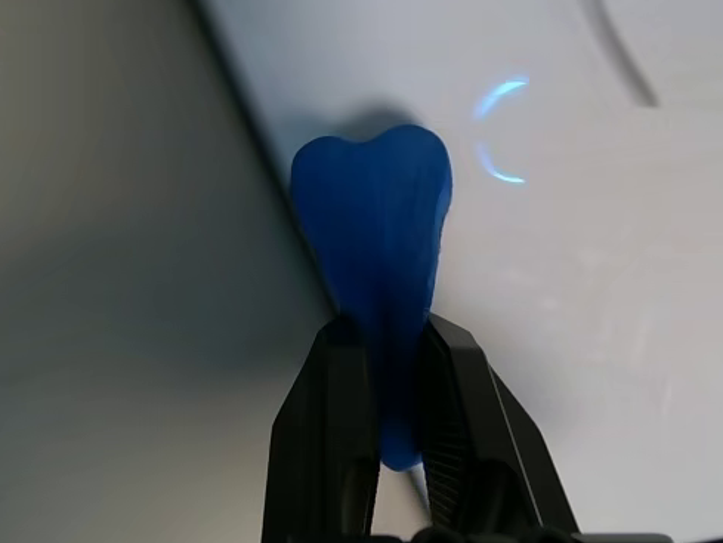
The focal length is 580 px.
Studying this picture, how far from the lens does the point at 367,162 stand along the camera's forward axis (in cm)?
12.1

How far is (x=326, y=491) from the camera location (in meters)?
0.080

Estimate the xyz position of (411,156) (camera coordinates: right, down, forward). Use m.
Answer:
(0.010, -0.024, 0.121)

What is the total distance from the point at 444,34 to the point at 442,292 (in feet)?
0.208

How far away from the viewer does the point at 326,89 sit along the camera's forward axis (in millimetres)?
143

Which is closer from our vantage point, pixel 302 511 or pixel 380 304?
pixel 302 511

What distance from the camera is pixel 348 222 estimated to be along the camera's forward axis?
0.126 m

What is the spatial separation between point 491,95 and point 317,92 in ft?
0.137

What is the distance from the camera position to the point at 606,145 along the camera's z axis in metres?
0.141

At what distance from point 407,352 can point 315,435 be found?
4.0 cm

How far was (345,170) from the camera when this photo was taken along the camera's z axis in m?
0.122

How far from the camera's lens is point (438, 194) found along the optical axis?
0.126 meters

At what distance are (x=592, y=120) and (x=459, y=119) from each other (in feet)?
0.105

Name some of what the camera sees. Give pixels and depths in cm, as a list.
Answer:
- blue eraser (377,237): 12.5 cm

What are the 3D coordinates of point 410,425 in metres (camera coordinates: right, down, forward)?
(0.011, 0.034, 0.129)

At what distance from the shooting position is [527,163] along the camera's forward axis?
0.143 metres

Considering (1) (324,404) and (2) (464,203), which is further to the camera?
(2) (464,203)

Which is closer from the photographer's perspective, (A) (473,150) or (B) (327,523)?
(B) (327,523)
